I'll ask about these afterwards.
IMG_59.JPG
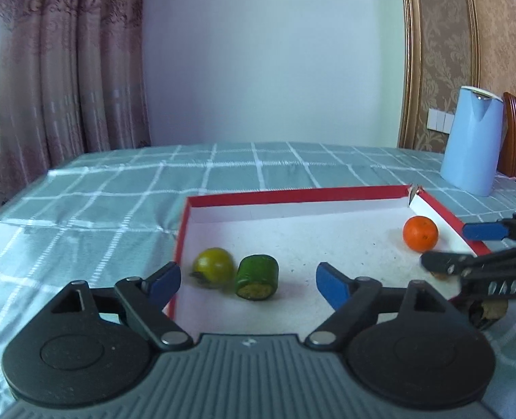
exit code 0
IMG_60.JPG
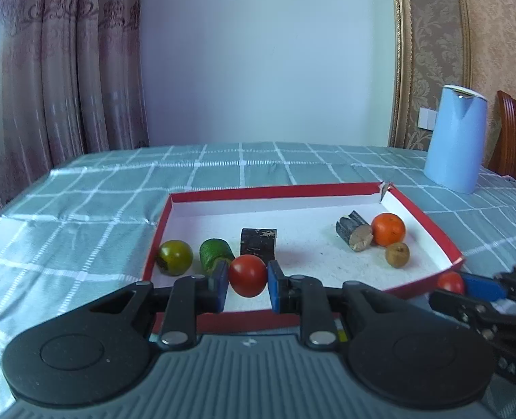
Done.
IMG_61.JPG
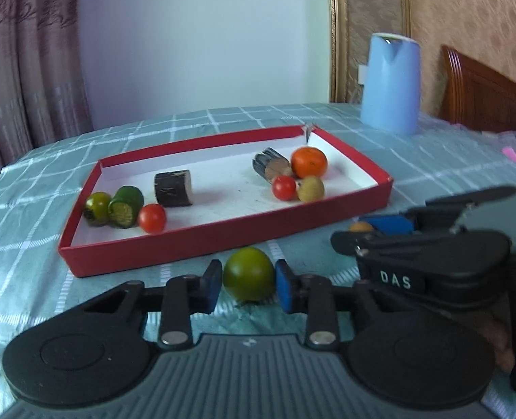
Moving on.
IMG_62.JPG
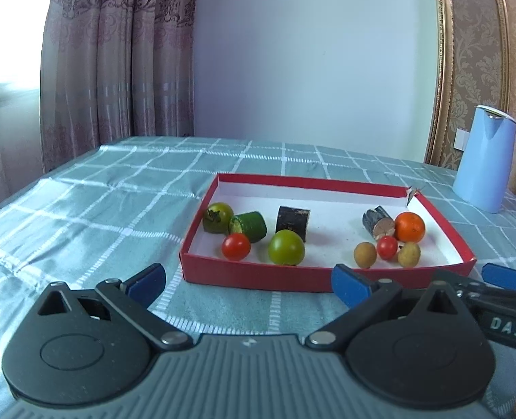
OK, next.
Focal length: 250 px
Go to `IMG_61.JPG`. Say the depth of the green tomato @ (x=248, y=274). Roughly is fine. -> 140mm.
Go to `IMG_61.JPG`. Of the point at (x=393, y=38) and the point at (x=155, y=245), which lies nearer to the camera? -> The point at (x=155, y=245).
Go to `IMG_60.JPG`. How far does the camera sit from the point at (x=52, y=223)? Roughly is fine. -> 292mm.
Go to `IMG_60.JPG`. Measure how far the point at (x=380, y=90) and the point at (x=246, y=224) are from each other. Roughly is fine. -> 1014mm.
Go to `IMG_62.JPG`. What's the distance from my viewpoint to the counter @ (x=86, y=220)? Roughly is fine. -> 282mm.
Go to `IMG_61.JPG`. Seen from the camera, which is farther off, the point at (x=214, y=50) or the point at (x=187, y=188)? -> The point at (x=214, y=50).
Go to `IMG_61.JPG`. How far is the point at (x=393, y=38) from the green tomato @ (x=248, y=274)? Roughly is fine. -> 558mm.
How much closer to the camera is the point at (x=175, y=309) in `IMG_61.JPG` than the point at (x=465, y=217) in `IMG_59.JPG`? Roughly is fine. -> 241mm.
